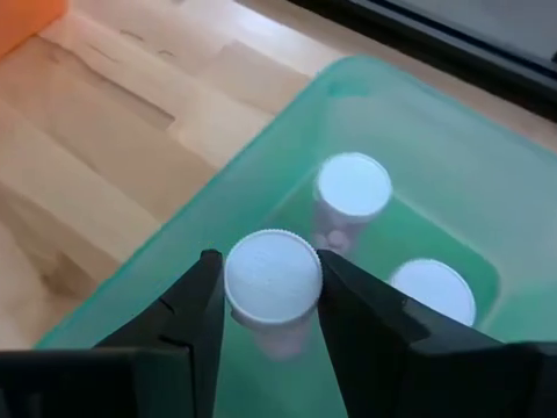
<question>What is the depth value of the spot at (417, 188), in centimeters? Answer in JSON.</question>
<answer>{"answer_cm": 18.9}</answer>
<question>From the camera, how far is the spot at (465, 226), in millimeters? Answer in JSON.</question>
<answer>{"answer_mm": 189}</answer>
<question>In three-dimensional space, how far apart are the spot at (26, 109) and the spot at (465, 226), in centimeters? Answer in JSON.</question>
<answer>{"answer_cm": 26.5}</answer>
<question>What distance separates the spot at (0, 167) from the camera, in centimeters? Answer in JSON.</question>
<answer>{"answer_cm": 20.8}</answer>
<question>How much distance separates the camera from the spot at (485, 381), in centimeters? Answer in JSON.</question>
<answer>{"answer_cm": 4.5}</answer>
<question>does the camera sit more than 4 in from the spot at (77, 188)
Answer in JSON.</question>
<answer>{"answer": true}</answer>
